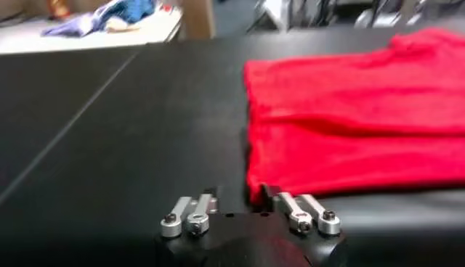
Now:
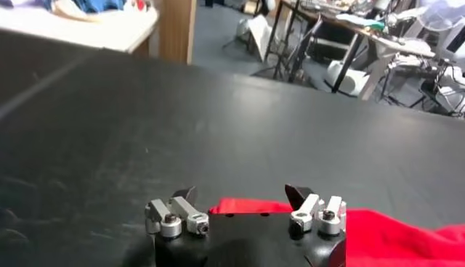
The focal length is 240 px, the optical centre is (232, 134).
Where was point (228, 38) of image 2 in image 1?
[248, 25]
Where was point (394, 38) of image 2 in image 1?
out of view
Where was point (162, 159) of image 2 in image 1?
[207, 90]
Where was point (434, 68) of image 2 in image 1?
out of view
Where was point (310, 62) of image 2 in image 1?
[336, 22]
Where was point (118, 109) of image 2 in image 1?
[170, 73]
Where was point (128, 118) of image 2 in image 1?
[179, 75]
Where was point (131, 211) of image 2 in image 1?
[195, 115]
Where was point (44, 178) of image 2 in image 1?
[140, 110]
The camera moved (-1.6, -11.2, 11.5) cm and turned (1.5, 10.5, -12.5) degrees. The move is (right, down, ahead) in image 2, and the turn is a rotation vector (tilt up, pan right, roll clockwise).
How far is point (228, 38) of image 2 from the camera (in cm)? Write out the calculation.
Same point in image 1: (248, 25)
Lens distortion: small
Without the rotation = (248, 25) rotated by (-1.5, -10.5, 12.5) degrees = (227, 34)
Disparity in y = 34 - 38 = -4 px, too small to triangulate
Depth by eye ≈ 354.3 cm
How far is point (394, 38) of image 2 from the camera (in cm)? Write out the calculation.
Same point in image 1: out of view, so can't triangulate
Depth by eye ≈ 152.6 cm
